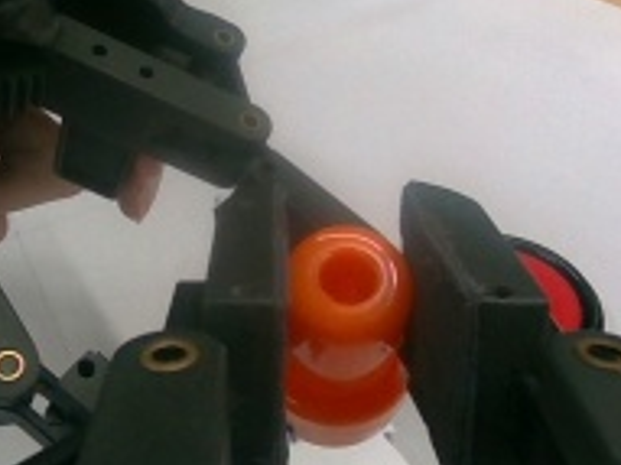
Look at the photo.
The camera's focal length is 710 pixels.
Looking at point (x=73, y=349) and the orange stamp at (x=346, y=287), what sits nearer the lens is the orange stamp at (x=346, y=287).
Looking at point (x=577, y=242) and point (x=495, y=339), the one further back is point (x=577, y=242).
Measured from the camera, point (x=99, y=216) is 30.6 centimetres away.
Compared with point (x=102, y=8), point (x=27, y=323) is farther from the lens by 11.3 centimetres.
